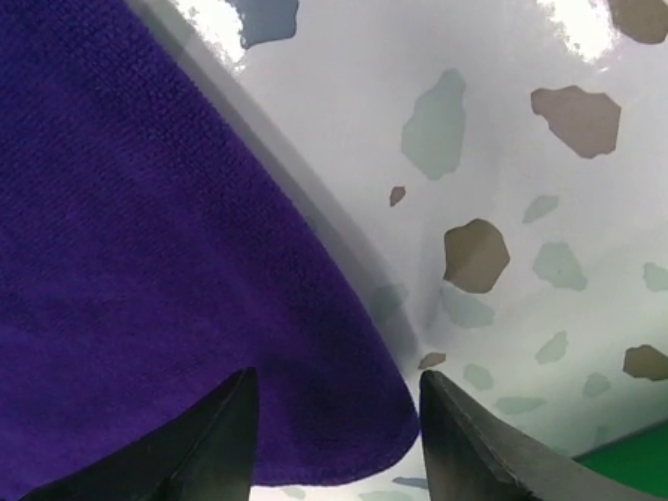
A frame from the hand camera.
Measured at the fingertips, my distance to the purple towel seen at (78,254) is 3in.
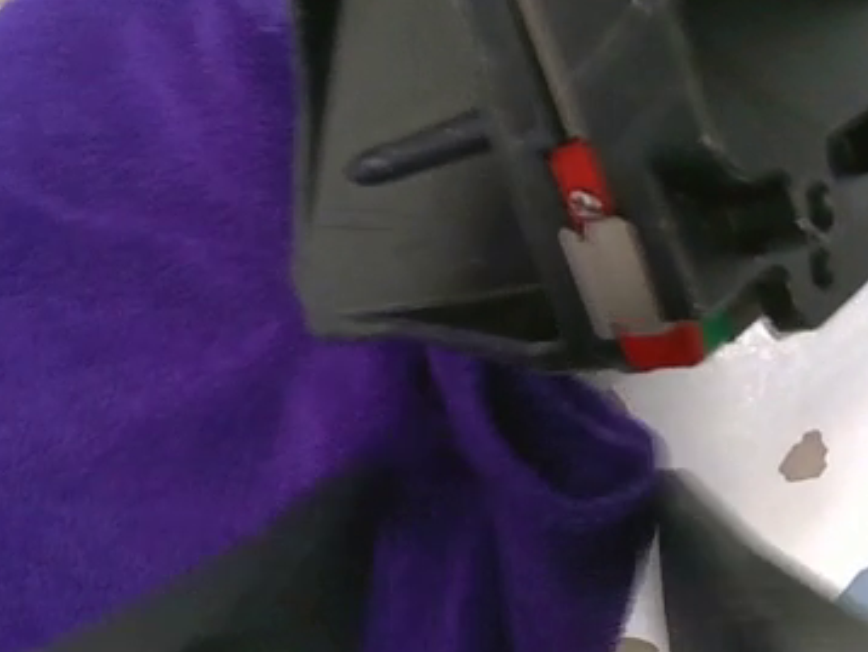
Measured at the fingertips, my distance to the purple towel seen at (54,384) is 3in.
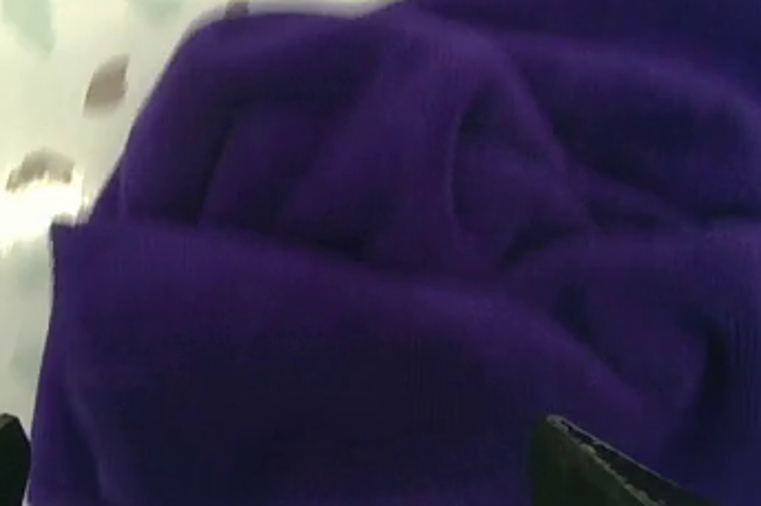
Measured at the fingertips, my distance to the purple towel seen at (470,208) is 3in.
